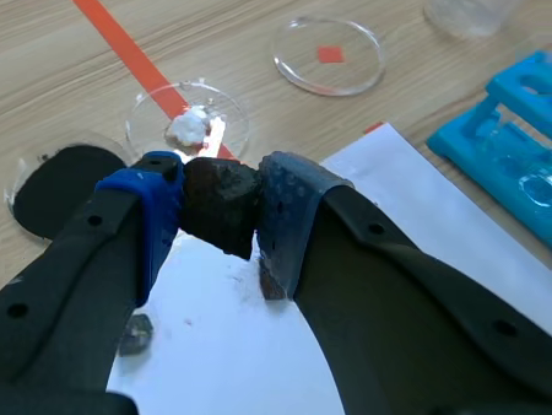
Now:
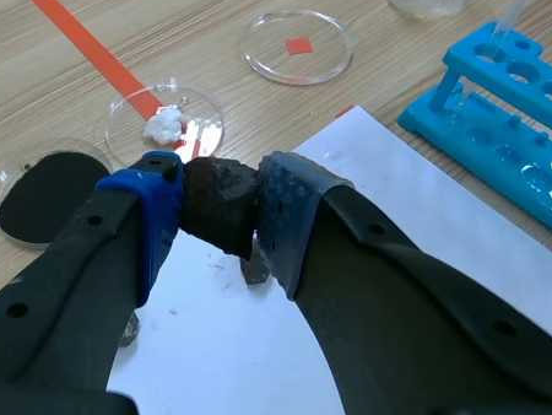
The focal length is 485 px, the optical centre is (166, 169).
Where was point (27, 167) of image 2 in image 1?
[45, 158]
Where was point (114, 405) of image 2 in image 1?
on the gripper
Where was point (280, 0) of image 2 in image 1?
[313, 4]
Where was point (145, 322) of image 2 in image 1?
[159, 331]
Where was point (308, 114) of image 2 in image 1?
[336, 127]
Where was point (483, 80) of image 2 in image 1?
[526, 112]
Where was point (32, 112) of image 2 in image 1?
[52, 99]
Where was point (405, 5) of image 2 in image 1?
[441, 21]
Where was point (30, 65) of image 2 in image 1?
[52, 49]
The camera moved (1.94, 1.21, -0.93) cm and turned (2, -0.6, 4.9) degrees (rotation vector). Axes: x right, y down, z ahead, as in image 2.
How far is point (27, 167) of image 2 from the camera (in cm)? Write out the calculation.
Same point in image 1: (45, 158)
Lens distortion: small
With the camera's turn undone = (45, 158) rotated by (-2, 0.6, -4.9) degrees = (51, 185)
Disparity in x = 51 - 27 = 24 px
Pixels from centre = 51 - 166 = -115 px
Depth = (focal length · move right - pixels from centre · move ahead) / disparity = (485 · 1.94 - (-115) · (-0.93)) / 24 = (940.9 - 106.95) / 24 = 833.95 / 24 = 34.7 cm
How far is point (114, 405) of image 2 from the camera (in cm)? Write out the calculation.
Same point in image 1: it moves with the camera, so can't triangulate
Depth by eye ≈ 5.1 cm
